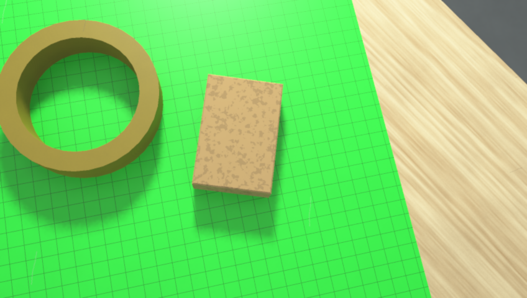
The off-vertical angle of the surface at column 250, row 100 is 90 deg.
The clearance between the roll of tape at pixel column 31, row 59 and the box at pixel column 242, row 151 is 1.1 inches.
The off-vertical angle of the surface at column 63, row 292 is 90 deg.
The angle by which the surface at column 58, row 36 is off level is 1 deg.
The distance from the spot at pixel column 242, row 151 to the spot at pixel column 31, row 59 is 5.8 inches.
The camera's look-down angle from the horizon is 76 deg.
